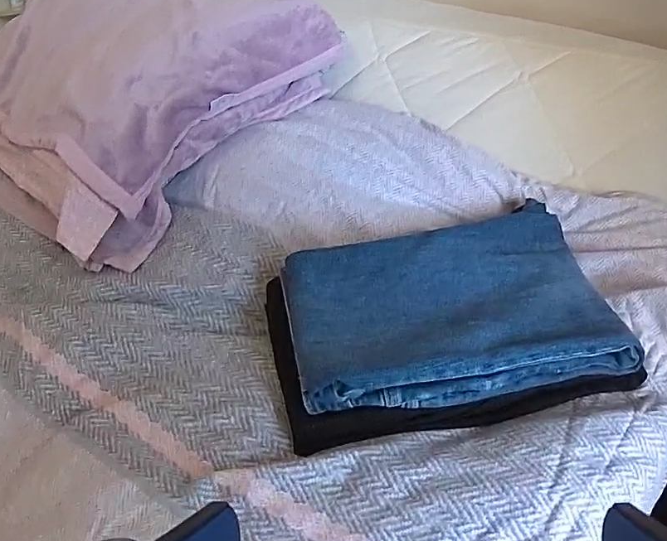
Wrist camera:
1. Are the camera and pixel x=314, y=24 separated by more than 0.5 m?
Yep.
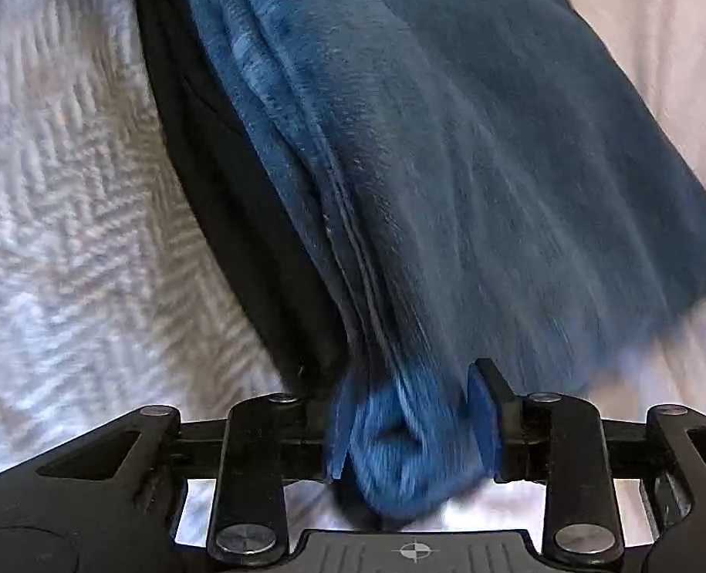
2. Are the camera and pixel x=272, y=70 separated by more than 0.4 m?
Nope.
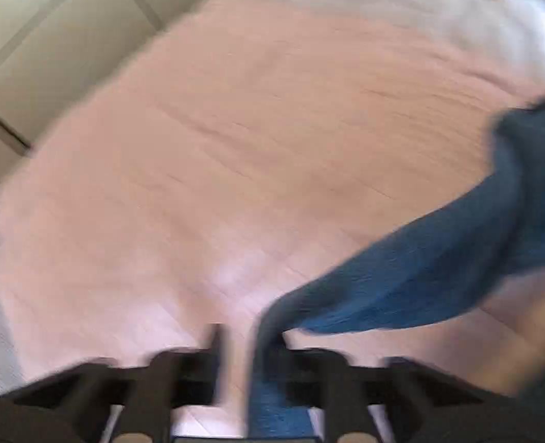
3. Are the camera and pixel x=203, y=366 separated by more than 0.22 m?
Nope.
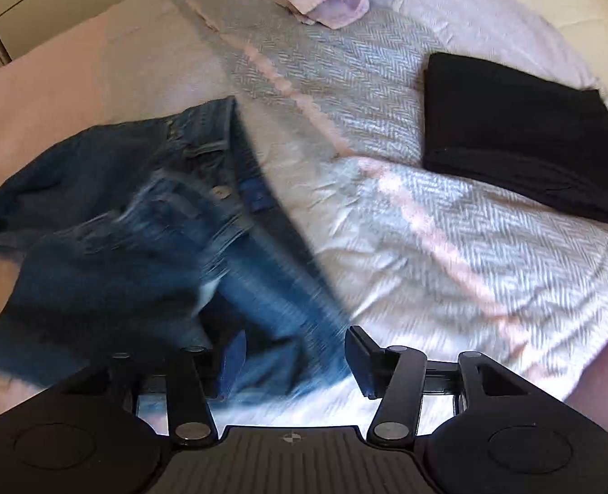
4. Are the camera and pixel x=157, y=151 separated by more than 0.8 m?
Nope.
